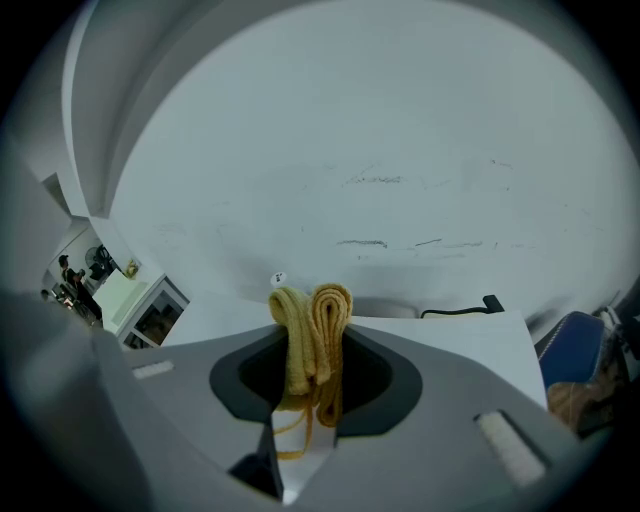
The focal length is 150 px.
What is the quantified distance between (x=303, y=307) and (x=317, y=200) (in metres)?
0.16

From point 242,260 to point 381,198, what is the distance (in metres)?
0.33

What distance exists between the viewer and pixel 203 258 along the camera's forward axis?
40.5 cm

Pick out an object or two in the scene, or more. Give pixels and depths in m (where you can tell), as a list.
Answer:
- black power cord (460, 312)
- cloth (311, 336): 0.087 m

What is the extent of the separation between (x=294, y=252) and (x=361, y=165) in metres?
0.19

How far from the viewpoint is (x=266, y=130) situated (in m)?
0.16

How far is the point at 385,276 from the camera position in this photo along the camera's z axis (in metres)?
0.26

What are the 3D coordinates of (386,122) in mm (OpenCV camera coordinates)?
(73, -141, 128)

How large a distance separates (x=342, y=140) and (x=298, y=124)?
5.7 cm

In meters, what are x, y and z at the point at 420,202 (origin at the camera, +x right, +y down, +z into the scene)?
(0.132, -0.064, 0.172)

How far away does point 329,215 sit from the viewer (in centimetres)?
21.9

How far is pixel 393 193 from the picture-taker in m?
0.18

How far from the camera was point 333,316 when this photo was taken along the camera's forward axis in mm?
89

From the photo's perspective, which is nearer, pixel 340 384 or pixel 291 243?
pixel 340 384

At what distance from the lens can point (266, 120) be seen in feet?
0.50

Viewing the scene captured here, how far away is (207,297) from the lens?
0.19 metres

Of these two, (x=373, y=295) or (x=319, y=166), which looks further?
(x=373, y=295)

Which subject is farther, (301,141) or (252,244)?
(252,244)
